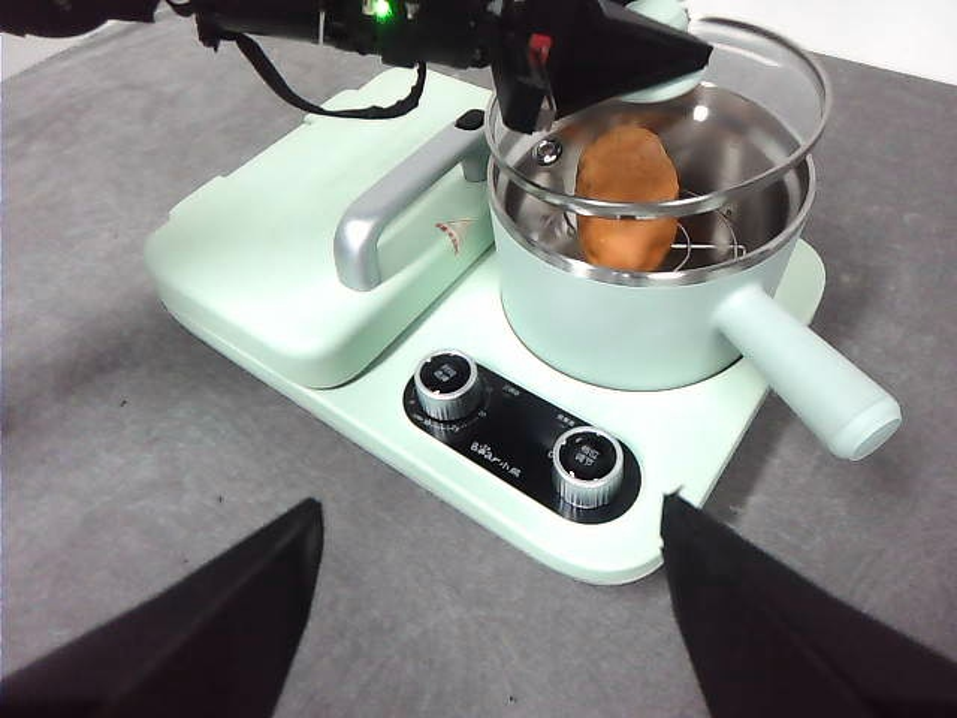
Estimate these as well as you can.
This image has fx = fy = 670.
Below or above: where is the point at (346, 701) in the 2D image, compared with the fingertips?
below

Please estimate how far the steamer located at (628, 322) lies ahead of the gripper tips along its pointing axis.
0.197 meters

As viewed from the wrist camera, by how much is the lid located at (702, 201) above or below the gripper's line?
up by 0.029 meters

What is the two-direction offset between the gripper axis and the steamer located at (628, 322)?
right by 0.065 meters, down by 0.028 meters

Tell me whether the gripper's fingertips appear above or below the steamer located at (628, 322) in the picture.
below

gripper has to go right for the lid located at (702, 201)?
yes

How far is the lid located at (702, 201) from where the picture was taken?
0.292 meters

